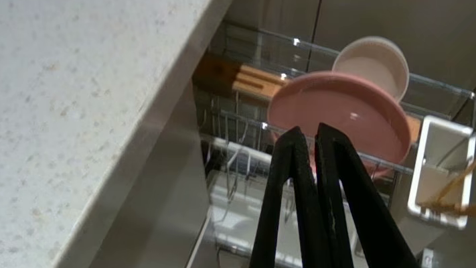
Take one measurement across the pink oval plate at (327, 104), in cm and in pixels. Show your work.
Actual size: about 17.9 cm
Edge pixels: (279, 90), (408, 129)
Size in pixels = sqrt((408 - 279)^2 + (129 - 90)^2) = 135 px
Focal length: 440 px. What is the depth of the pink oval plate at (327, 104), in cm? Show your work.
Depth = focal length * actual size / size in pixels = 440 * 17.9 / 135 = 58.3 cm
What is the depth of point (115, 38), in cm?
26.2
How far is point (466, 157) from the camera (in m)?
0.612
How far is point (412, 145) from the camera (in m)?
0.609
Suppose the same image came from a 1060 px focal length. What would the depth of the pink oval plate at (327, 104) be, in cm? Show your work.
Depth = focal length * actual size / size in pixels = 1060 * 17.9 / 135 = 140.5 cm
